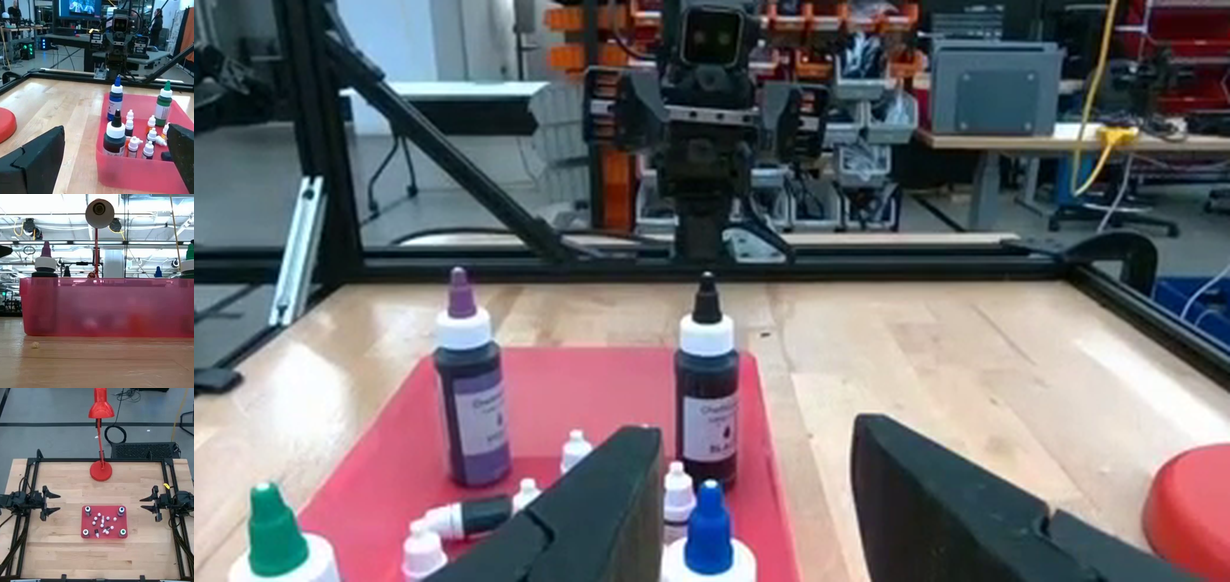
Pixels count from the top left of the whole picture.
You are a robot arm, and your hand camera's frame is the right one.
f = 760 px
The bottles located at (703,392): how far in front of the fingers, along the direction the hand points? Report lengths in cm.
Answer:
25.8
